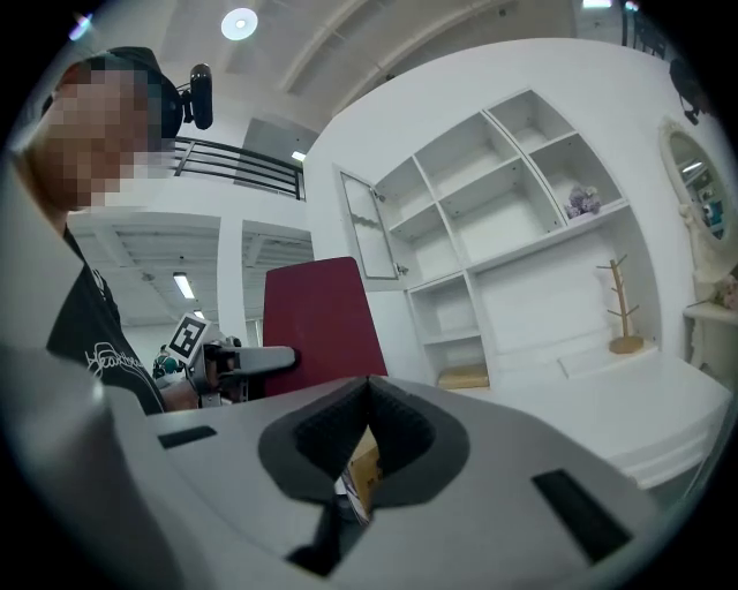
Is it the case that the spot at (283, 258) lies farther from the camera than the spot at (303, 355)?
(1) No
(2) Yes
(2)
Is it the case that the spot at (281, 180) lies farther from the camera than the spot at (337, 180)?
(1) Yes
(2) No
(1)
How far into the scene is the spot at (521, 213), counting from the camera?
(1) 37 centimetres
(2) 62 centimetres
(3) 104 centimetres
(2)
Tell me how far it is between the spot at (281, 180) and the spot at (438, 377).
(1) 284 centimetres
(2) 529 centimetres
(1)
